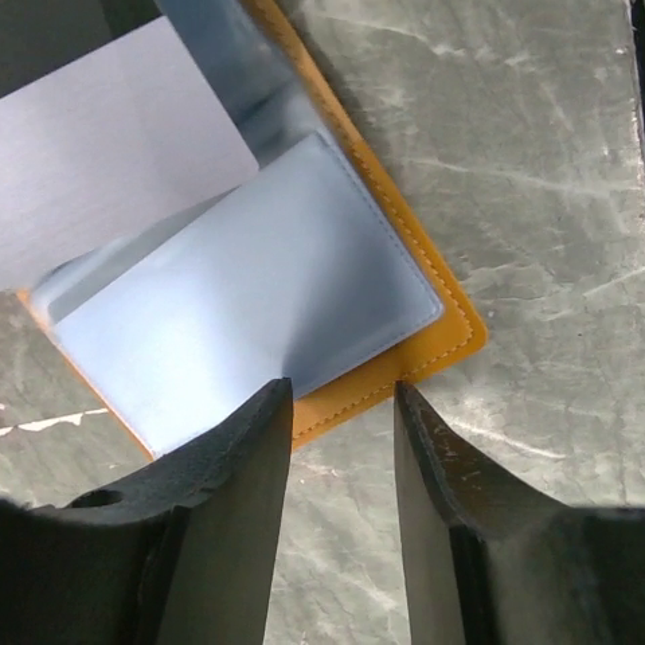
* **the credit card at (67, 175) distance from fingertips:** 8 centimeters
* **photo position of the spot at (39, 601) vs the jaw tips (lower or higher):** lower
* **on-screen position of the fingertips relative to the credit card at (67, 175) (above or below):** below
